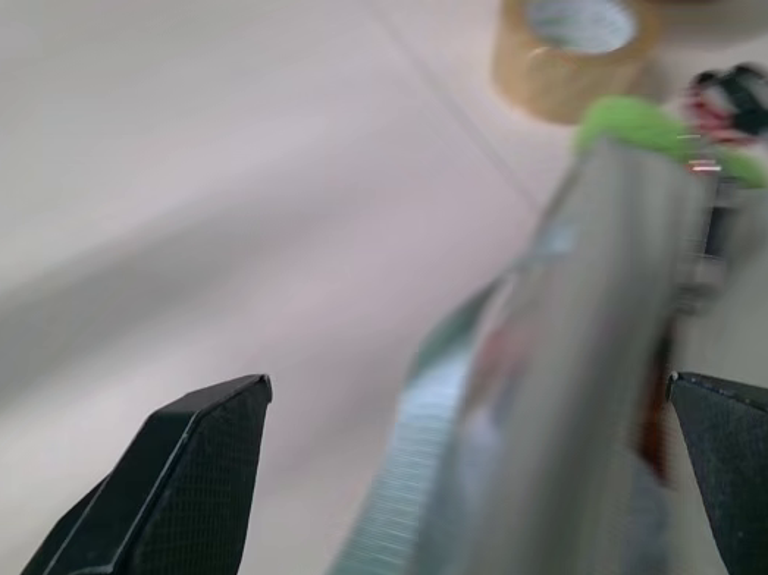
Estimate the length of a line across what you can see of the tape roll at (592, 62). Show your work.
Real span: about 9.8 cm
Opposite edges: (494, 62), (646, 62)
Apparent span = 646 - 494 = 152 px
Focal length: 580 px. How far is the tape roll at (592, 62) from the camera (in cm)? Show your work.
Distance = focal length * real span / apparent span = 580 * 9.8 / 152 = 37.4 cm
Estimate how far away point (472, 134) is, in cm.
37.1
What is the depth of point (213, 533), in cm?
7.5
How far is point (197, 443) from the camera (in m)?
0.072
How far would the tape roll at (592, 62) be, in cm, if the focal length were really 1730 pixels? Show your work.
Distance = focal length * real span / apparent span = 1730 * 9.8 / 152 = 111.5 cm
